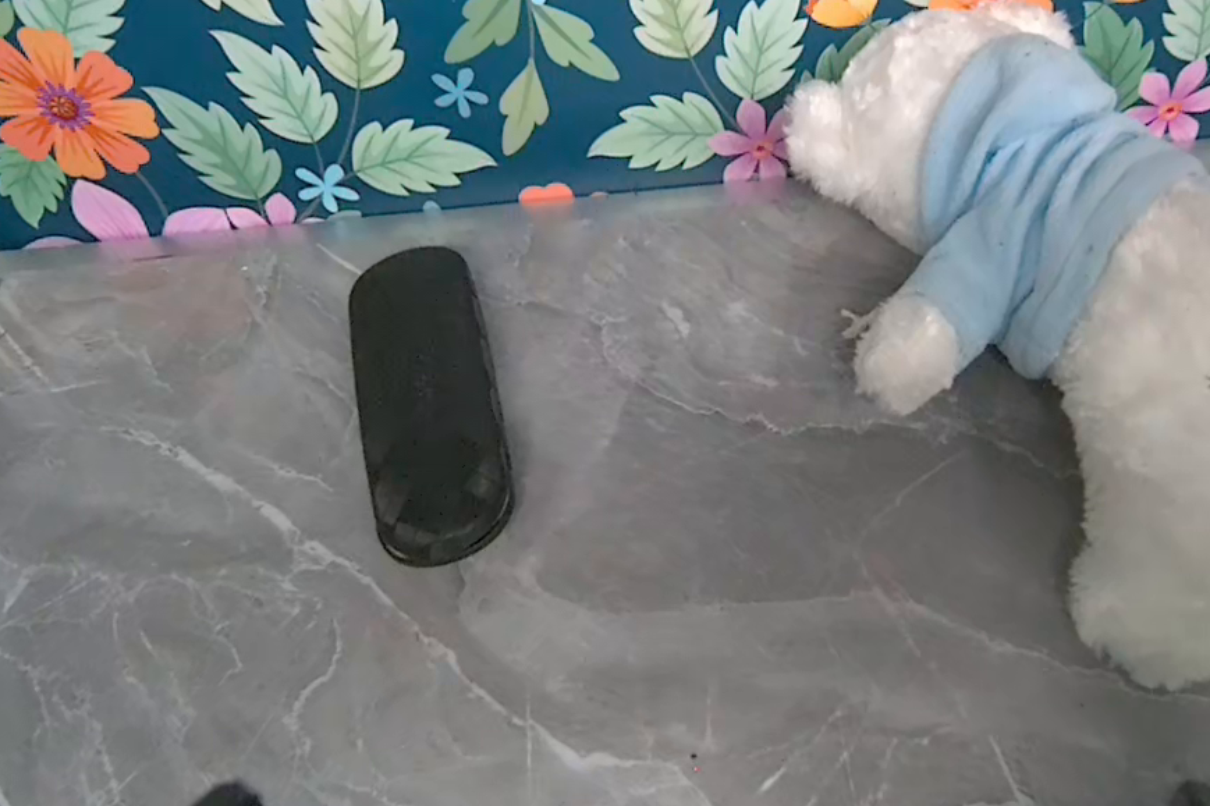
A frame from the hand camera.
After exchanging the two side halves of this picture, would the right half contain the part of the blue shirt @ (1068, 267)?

no

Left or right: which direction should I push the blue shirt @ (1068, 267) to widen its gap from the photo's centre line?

right

